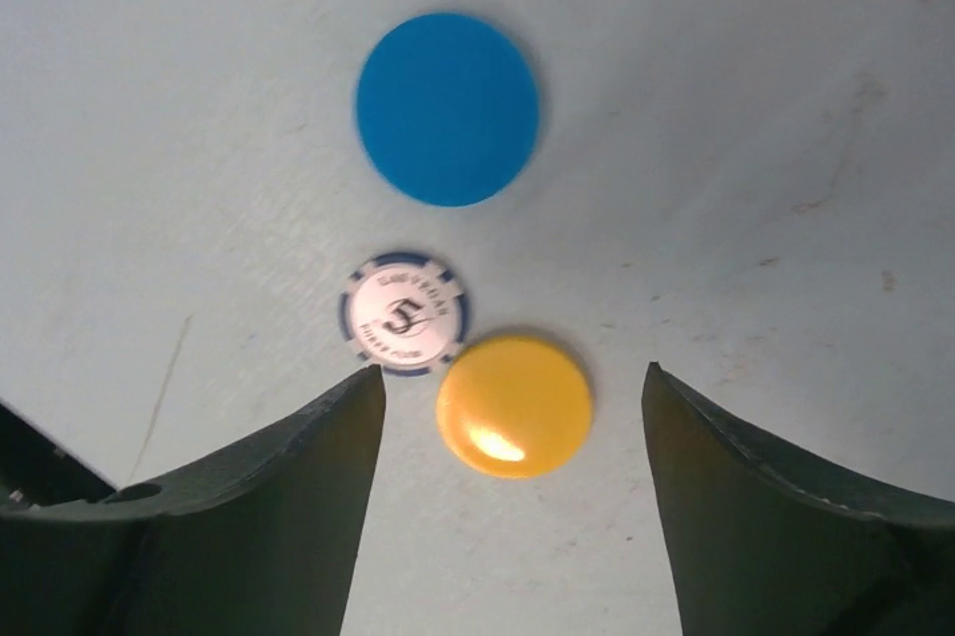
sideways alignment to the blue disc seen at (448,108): left 17 millimeters
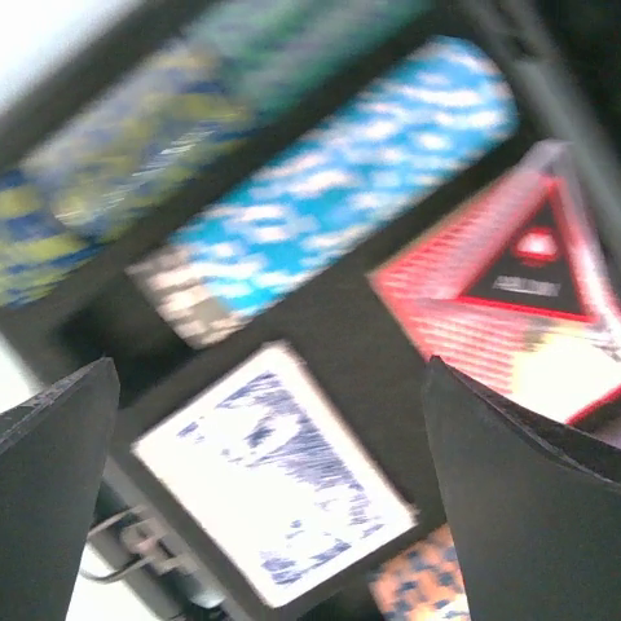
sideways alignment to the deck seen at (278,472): right 4 millimeters
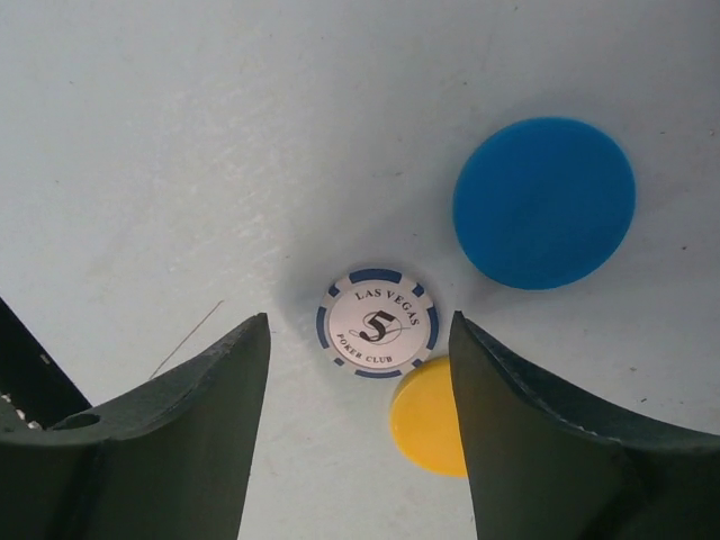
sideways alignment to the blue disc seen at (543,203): right 53 millimeters
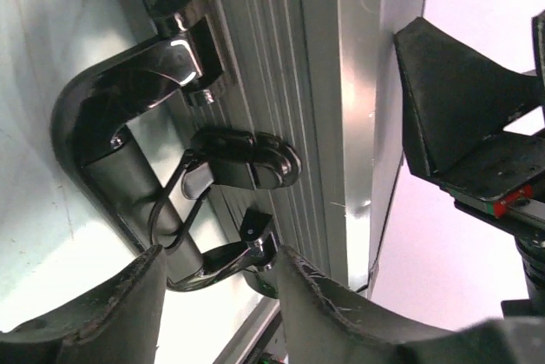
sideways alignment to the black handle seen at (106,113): left 37 millimeters
